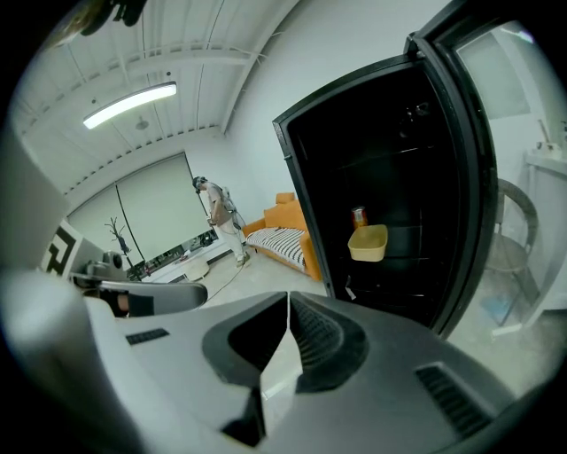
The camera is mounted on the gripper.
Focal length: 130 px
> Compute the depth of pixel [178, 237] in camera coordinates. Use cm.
232 cm
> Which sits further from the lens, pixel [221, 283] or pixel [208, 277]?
pixel [208, 277]
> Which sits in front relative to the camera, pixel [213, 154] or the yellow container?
the yellow container
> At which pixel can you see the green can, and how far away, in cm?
not in the image
